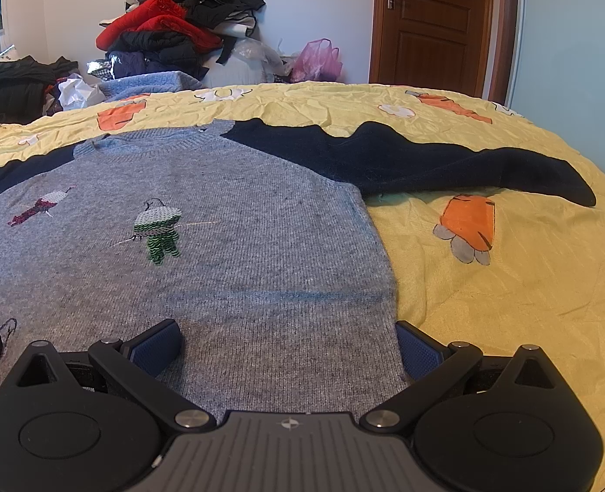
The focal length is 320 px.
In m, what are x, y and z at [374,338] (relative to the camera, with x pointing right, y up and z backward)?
(0.032, -0.041, -0.137)

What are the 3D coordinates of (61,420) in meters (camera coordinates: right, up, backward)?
(-0.047, -0.034, -0.043)

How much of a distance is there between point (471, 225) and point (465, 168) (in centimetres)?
6.7

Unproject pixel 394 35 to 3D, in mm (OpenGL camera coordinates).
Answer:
(640, 1422, -1804)

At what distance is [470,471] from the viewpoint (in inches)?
1.51

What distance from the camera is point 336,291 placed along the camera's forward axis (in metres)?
0.160

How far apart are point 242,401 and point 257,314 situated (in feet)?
0.147

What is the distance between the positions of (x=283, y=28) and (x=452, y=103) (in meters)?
1.821

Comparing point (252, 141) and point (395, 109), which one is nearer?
point (252, 141)

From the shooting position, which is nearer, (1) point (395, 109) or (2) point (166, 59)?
(1) point (395, 109)

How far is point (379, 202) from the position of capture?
0.771 feet

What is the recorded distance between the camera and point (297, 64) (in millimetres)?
1760

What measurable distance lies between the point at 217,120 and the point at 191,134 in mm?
44

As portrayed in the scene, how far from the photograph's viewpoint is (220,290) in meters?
0.160

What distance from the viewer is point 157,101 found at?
19.76 inches

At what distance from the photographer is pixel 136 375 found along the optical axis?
68mm

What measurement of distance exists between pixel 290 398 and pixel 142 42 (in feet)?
5.543

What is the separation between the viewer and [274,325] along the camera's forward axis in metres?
0.144

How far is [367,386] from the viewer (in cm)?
11.9

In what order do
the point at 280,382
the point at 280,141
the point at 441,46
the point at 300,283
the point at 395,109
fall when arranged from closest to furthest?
the point at 280,382
the point at 300,283
the point at 280,141
the point at 395,109
the point at 441,46

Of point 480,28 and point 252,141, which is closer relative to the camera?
point 252,141

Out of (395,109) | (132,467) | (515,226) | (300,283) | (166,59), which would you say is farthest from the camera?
(166,59)

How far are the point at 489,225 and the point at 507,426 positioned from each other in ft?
0.646
